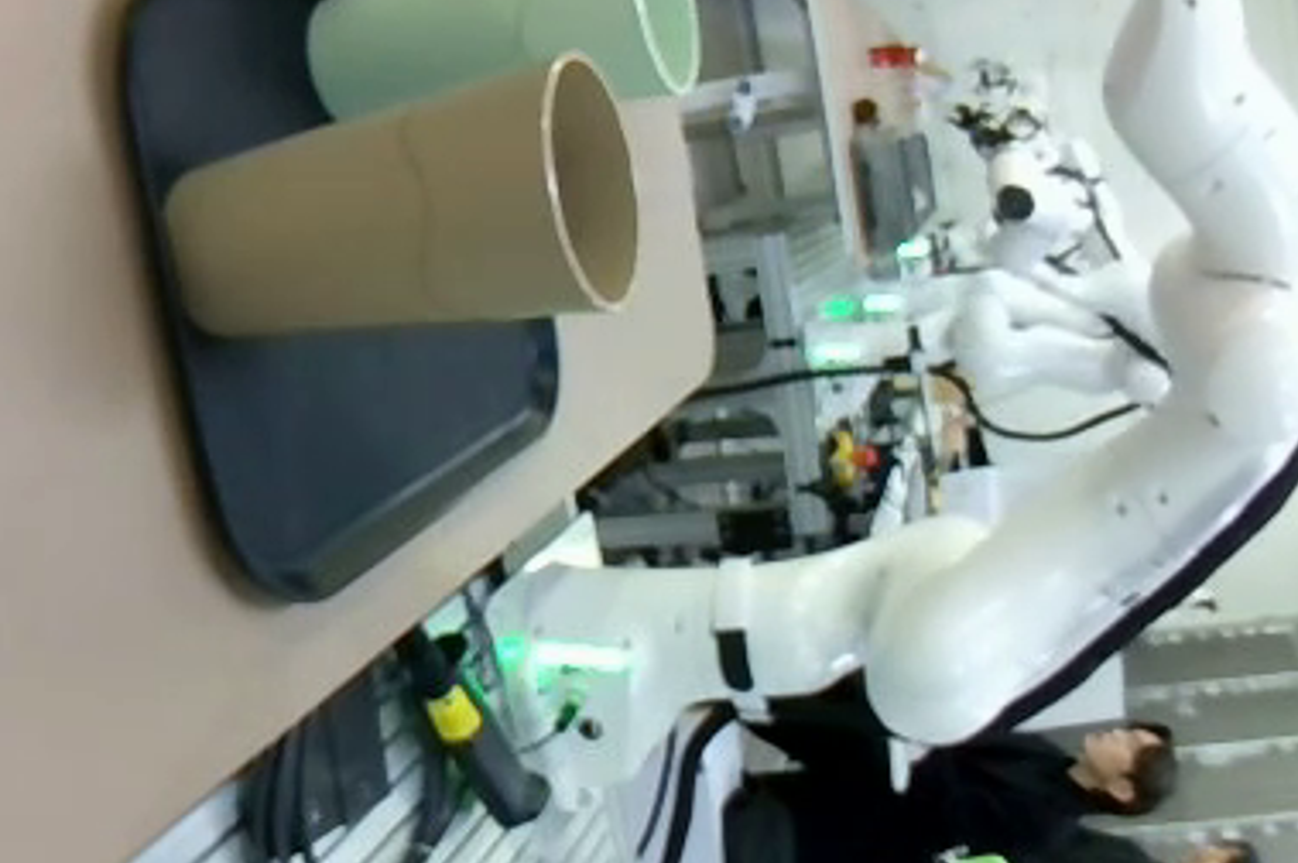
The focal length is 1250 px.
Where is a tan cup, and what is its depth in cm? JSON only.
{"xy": [474, 207], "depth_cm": 37.5}
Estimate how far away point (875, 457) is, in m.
2.57
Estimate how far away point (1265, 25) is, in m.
4.23
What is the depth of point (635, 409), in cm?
90.0
